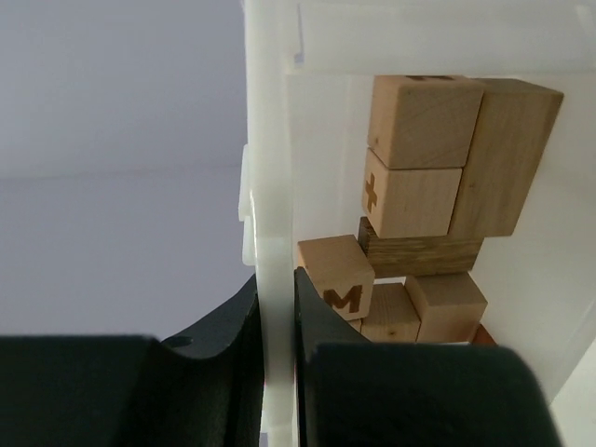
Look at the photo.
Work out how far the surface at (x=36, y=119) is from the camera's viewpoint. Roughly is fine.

It's about 56 centimetres away.

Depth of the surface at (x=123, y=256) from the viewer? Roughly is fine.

The camera is 63 centimetres from the surface at (x=123, y=256).

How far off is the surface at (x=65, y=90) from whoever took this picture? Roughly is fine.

The surface at (x=65, y=90) sits about 52 centimetres away.

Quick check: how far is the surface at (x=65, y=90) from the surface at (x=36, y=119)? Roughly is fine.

Looks like 9 centimetres.

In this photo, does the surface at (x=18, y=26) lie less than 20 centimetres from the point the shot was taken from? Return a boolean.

false

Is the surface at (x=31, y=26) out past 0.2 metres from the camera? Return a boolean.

true

